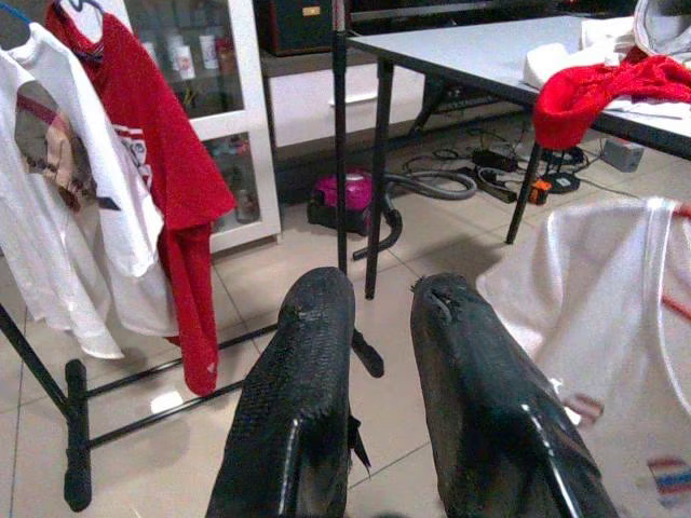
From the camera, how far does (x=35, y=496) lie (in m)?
0.836

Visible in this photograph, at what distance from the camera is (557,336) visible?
391mm

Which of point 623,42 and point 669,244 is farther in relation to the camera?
point 623,42

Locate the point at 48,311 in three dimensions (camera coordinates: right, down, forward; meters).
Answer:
(-0.513, 0.087, 0.746)

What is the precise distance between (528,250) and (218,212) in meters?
0.438

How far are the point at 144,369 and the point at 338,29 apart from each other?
34.94 inches

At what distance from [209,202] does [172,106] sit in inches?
5.45

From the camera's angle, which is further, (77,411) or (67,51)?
(77,411)

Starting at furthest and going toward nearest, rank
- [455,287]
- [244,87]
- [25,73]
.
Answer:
[244,87] → [25,73] → [455,287]

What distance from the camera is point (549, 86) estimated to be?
54.4 cm

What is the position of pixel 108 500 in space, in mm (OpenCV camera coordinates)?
(-454, 456, 829)

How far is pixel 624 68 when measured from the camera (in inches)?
20.61

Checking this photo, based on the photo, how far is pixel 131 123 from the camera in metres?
0.633

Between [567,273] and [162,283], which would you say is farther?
[162,283]

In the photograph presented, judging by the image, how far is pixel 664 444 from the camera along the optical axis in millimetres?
326

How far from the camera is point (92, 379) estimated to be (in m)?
1.048

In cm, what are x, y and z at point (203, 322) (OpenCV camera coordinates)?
(-25.5, 11.0, 77.6)

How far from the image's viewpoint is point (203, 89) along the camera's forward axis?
1.156m

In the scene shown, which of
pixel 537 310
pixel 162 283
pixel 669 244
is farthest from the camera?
pixel 162 283

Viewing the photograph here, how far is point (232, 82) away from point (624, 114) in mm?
970

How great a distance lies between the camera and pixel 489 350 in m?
0.066

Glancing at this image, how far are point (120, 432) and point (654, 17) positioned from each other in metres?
1.190

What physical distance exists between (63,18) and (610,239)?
0.733m
